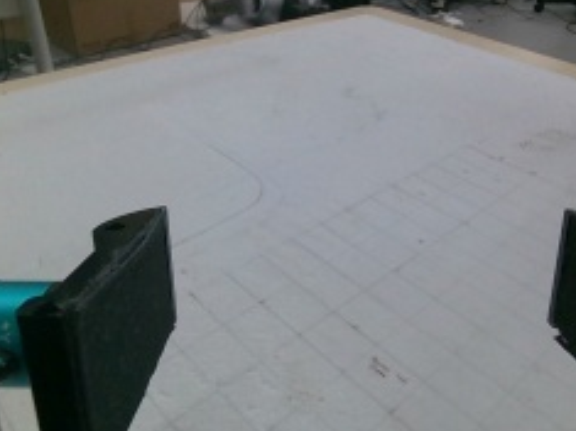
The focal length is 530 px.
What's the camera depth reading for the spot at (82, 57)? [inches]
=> Roughly 87.6 in.
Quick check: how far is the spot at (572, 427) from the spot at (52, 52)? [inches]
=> Roughly 96.0 in.
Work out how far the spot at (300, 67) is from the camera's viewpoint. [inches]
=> Roughly 18.0 in.
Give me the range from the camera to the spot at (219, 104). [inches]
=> Roughly 15.3 in.
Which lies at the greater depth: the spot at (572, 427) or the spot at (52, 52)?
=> The spot at (52, 52).
